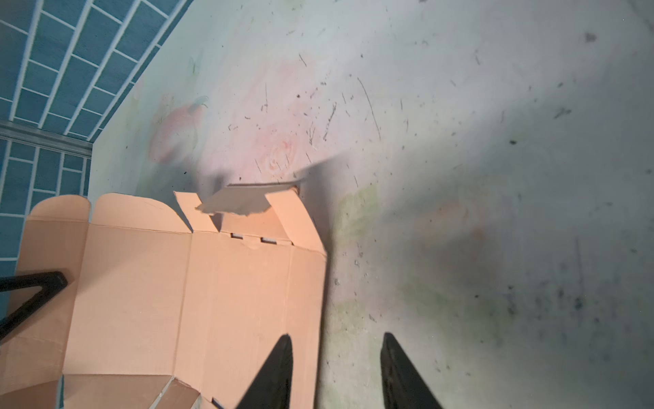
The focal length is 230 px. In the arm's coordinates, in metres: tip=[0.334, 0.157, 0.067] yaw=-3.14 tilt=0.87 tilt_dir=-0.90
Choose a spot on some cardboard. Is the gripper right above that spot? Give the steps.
Cardboard: at (162, 327)
Going straight down, the gripper lands at: (384, 317)
Error right in the picture ≈ -0.226 m
Error up in the picture ≈ -0.032 m
Picture right, in the arm's axes = (cos(yaw), sin(yaw)) = (cos(-3.14), sin(-3.14)) = (-1.000, -0.002)
Picture up, in the arm's axes = (-sin(yaw), cos(yaw)) = (0.002, -1.000)
Move = error right × picture right + error up × picture up = -0.226 × (-1.000, -0.002) + (-0.032) × (0.002, -1.000) = (0.226, 0.032) m
Target = tip + move = (0.334, 0.157) + (0.226, 0.032) = (0.560, 0.189) m
Length of the move = √(0.226² + 0.032²) = 0.228 m
Lined up (within 0.02 m)? 0.228 ≥ 0.02, so no
